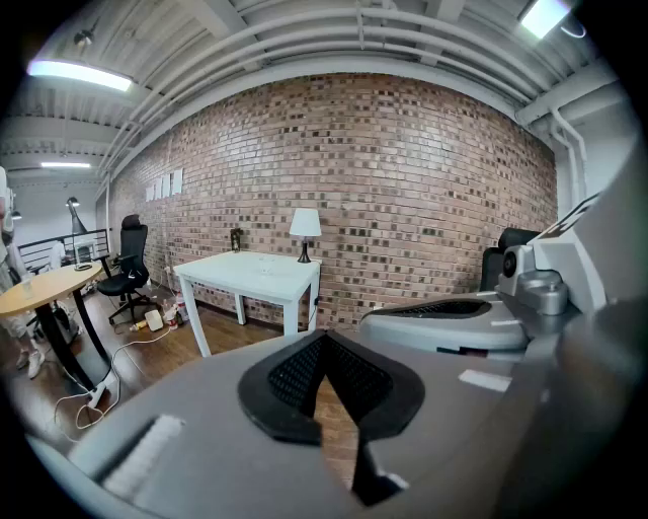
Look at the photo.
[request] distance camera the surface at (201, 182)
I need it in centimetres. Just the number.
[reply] 124.7
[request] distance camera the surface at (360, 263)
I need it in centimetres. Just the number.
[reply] 113.8
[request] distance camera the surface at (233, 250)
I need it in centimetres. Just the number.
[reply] 121.2
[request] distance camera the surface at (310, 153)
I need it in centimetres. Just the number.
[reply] 103.6
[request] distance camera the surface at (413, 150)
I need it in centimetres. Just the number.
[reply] 90.6
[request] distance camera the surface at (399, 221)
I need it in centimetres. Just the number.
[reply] 103.3
